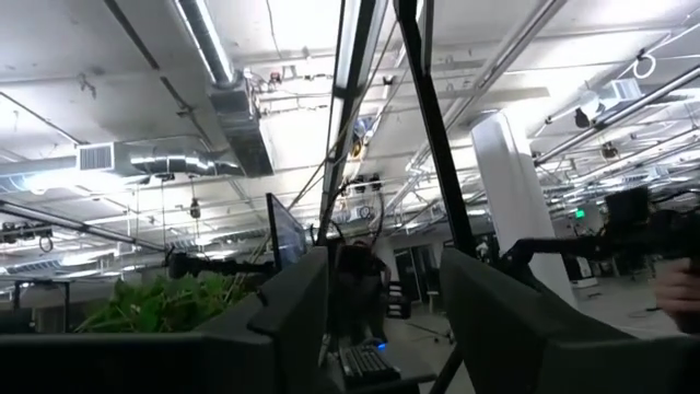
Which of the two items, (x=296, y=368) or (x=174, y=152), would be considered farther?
(x=174, y=152)

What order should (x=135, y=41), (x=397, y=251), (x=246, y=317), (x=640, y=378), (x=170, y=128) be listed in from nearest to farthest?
(x=640, y=378) → (x=246, y=317) → (x=135, y=41) → (x=170, y=128) → (x=397, y=251)

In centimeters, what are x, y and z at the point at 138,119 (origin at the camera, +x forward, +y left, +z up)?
(296.4, 181.5, 68.2)

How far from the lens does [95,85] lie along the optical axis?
100.52 inches

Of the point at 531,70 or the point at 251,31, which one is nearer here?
the point at 251,31

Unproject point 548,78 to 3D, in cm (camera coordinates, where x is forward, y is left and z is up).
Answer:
(338.9, -188.1, 118.0)

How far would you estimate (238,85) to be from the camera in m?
2.358

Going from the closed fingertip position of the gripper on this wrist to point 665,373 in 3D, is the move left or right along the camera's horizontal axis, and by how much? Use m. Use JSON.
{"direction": "right", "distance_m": 0.024}

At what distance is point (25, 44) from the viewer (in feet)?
7.153

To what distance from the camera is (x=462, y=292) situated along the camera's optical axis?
89mm

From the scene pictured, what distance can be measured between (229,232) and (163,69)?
2914mm

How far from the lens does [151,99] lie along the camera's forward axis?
2783mm

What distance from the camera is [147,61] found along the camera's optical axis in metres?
2.447

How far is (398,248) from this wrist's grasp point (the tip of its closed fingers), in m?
4.943

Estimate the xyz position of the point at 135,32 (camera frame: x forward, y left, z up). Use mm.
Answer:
(2240, 1396, 1076)

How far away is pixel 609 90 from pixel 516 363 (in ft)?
14.762

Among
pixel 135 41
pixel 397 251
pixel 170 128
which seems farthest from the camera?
pixel 397 251

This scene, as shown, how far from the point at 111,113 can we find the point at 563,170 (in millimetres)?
5488

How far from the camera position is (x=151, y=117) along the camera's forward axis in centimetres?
297.9

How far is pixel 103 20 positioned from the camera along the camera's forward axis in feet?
6.968

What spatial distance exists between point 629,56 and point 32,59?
4813 mm

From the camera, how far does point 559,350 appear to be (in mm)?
54

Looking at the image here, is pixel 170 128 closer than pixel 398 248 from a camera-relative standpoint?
Yes

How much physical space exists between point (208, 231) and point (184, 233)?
1.029ft

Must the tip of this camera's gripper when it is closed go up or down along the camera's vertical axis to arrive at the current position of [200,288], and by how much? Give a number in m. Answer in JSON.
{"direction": "down", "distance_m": 0.137}

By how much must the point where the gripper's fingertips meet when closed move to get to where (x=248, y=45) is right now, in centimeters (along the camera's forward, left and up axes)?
(229.2, 72.3, 107.6)

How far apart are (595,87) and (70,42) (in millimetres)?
4556
